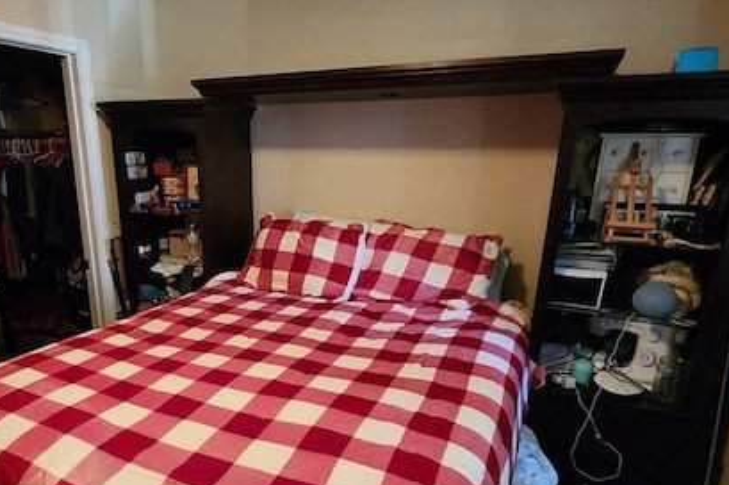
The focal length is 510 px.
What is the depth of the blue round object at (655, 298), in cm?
176.6
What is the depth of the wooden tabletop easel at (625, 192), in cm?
180.6
